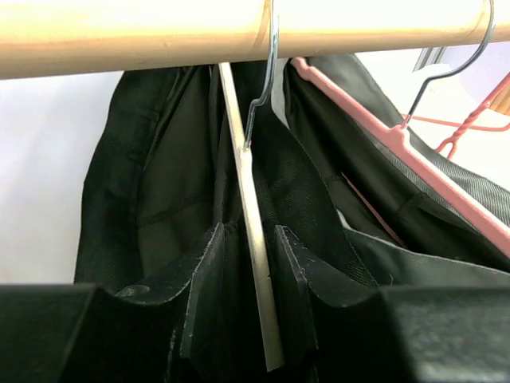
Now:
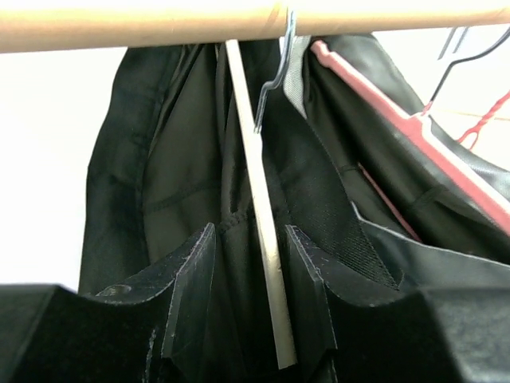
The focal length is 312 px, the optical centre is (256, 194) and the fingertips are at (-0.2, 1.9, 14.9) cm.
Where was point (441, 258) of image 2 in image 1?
[430, 264]
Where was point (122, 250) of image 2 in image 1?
[115, 262]
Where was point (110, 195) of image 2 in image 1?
[105, 210]
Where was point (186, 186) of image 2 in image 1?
[179, 200]
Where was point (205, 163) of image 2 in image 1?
[197, 178]
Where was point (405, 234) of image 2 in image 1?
[392, 242]
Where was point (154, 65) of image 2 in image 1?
[150, 85]
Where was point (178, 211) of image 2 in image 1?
[172, 224]
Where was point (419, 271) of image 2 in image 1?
[409, 277]
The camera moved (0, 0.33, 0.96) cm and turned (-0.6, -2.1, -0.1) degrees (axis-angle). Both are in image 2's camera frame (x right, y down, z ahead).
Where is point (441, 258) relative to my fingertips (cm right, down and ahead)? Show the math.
In image 1: (430, 264)
Lens distortion: small
Corrected for the turn = (430, 264) rotated by (0.6, 2.1, 0.1) degrees = (445, 262)
Disparity in x = 445 - 441 = 4 px, too small to triangulate
Depth ≈ 16.3 cm
Right of the camera = (x - centre x) · depth / focal length = (441 - 256) · 16.3 / 312 = 9.7 cm
Down from the camera = (y - centre y) · depth / focal length = (258 - 194) · 16.3 / 312 = 3.3 cm
From the fingertips = (right, down, depth) - fingertips = (9.7, 3.3, 16.3) - (-0.2, 1.9, 14.9) = (9.9, 1.4, 1.4) cm
Between the fingers? no
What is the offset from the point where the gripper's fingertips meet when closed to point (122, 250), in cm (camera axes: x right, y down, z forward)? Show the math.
In image 1: (115, 262)
Lens distortion: small
Corrected for the turn = (115, 262) rotated by (0.6, 2.1, 0.1) degrees = (129, 257)
Disparity in x = 129 - 122 = 7 px, too small to triangulate
Depth ≈ 19.6 cm
Right of the camera = (x - centre x) · depth / focal length = (122 - 256) · 19.6 / 312 = -8.4 cm
Down from the camera = (y - centre y) · depth / focal length = (250 - 194) · 19.6 / 312 = 3.5 cm
From the fingertips = (right, down, depth) - fingertips = (-8.4, 3.5, 19.6) - (-0.2, 1.9, 14.9) = (-8.2, 1.6, 4.7) cm
Between the fingers? no
